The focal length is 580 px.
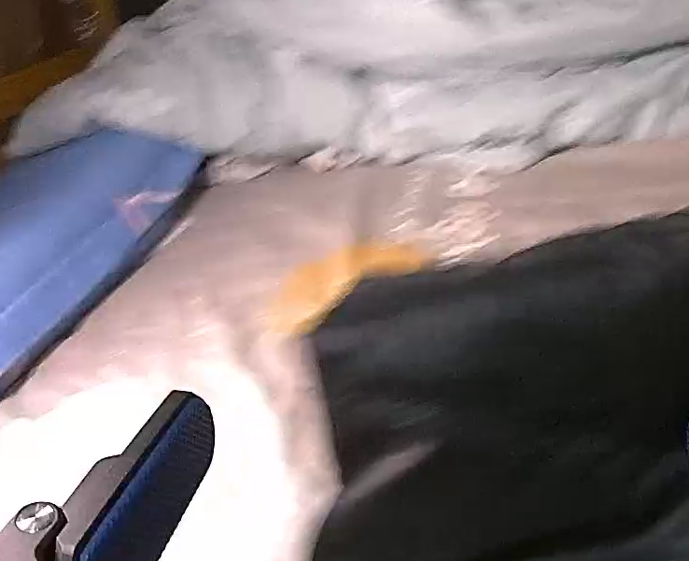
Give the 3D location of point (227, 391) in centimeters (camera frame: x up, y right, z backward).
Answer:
(-7.4, -7.9, -37.4)

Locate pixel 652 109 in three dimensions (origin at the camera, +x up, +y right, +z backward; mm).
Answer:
(175, 314, -513)

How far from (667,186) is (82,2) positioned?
1.12 meters

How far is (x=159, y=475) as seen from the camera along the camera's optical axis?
9.5 cm

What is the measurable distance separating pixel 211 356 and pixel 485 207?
282 mm

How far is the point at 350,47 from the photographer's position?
0.63 m

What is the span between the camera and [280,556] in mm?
249

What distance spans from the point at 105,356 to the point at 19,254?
5.81 inches

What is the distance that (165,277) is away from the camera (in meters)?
0.59

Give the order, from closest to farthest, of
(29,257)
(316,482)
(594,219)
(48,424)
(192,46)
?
(316,482), (48,424), (594,219), (29,257), (192,46)

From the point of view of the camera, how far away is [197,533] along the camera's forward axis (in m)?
0.27

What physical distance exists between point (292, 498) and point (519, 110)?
1.487 ft

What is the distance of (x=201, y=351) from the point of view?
0.43 meters

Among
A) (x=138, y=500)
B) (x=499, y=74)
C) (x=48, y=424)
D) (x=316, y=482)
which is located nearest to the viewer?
(x=138, y=500)

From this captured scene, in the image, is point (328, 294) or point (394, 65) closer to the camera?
point (328, 294)

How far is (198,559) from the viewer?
258 mm

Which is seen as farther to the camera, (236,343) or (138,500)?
(236,343)

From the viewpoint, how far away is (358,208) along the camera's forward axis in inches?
23.23

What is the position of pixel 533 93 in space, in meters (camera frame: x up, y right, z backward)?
(0.196, 0.194, -0.554)

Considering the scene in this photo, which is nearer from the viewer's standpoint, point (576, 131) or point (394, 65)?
point (576, 131)

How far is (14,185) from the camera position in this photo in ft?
2.17

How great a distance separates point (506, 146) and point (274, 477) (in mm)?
429

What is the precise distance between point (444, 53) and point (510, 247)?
24.6 centimetres
